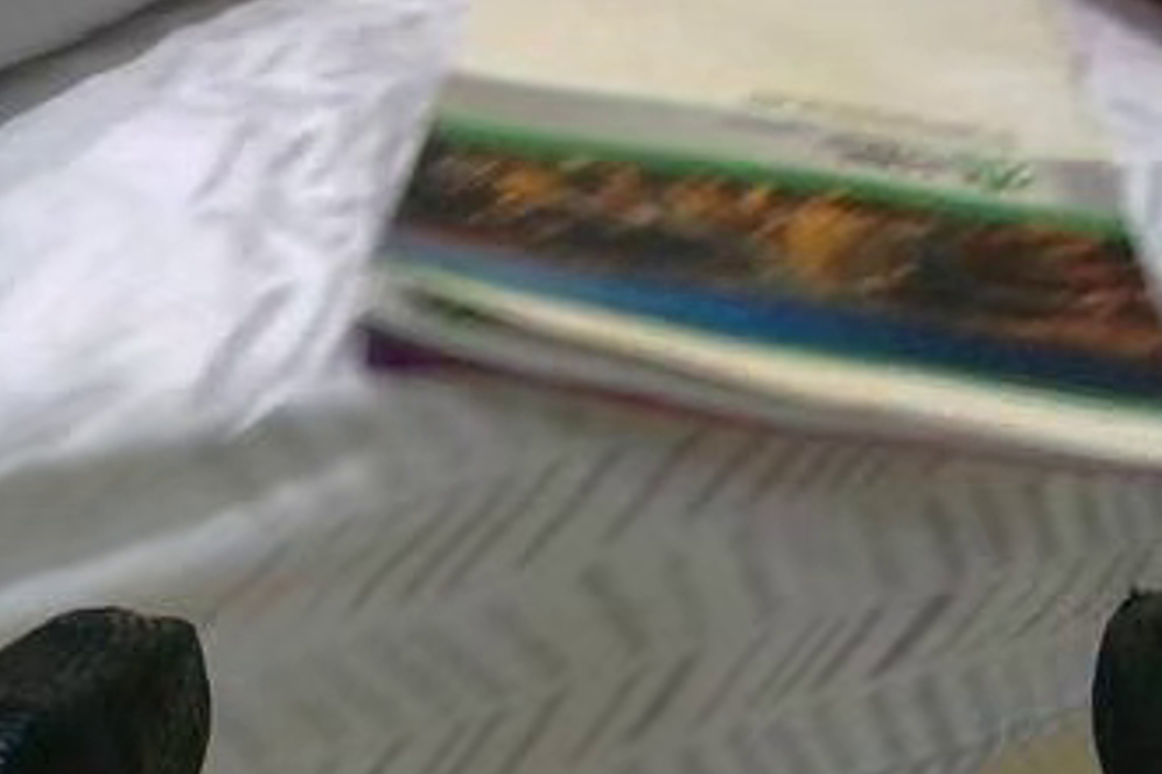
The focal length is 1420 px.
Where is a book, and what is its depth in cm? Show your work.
Pixel: (729, 180)
Edge pixels: (425, 136), (1127, 222)
Apparent size = √((1127 - 425)² + (222 - 136)²) = 707 px
Actual size ≈ 20.1 cm
Distance = focal length × actual size / apparent size = 1420 × 20.1 / 707 = 40.4 cm
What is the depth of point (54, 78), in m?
0.409
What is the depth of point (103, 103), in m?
0.400
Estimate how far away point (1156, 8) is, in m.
0.529
